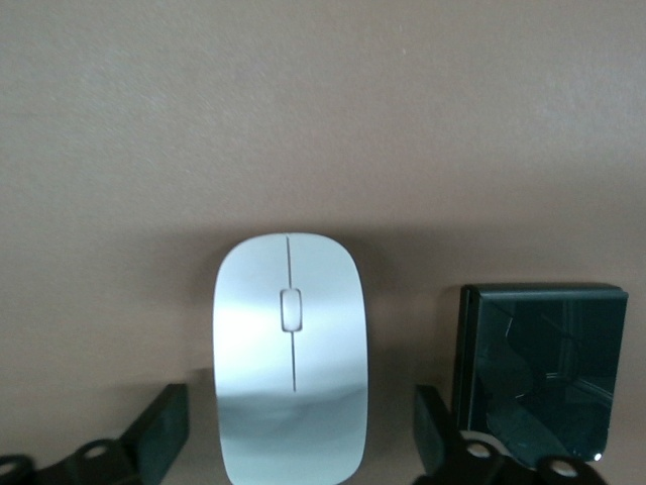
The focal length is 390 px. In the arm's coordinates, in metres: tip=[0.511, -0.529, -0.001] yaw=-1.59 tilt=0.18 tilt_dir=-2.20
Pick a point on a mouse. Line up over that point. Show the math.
Mouse: at (290, 333)
Spot straight below the gripper: (301, 394)
Gap right in the picture ~ -0.005 m
Gap up in the picture ~ 0.034 m
Picture right, in the arm's axes = (cos(yaw), sin(yaw)) = (cos(-1.59), sin(-1.59)) = (-0.019, -1.000)
Picture up, in the arm's axes = (-sin(yaw), cos(yaw)) = (1.000, -0.019)
Move = gap right * picture right + gap up * picture up = -0.005 * (-0.019, -1.000) + 0.034 * (1.000, -0.019) = (0.034, 0.004) m
Goal = tip + move = (0.511, -0.529) + (0.034, 0.004) = (0.545, -0.525) m
Distance to move = sqrt(0.034**2 + 0.004**2) = 0.034 m
Lined up before the move (within 0.02 m)? 0.034 >= 0.02, so no
